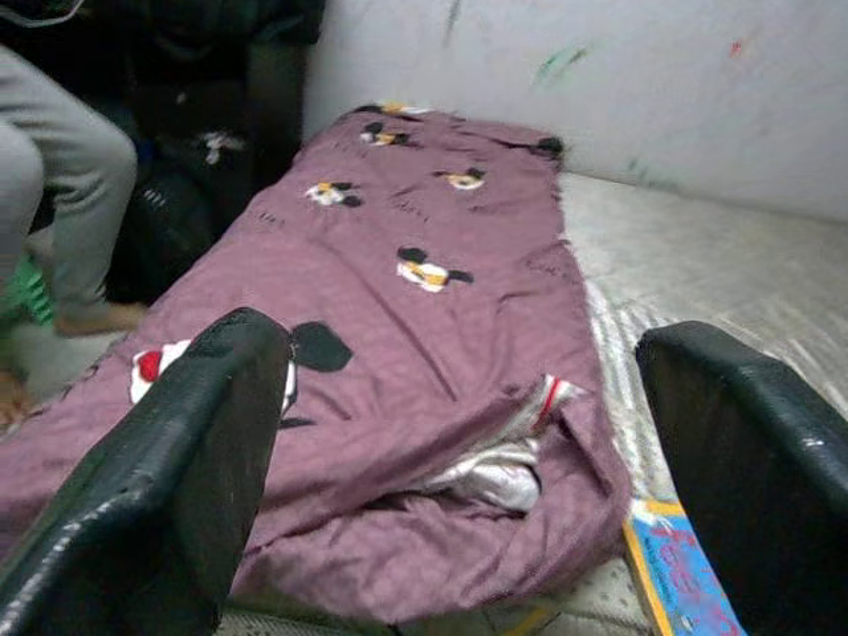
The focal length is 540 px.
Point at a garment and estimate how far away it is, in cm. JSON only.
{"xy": [60, 149], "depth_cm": 101.4}
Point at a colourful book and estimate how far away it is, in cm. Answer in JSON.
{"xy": [687, 603], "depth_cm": 47.8}
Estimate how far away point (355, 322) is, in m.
0.748
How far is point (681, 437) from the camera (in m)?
0.089
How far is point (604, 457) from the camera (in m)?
0.490
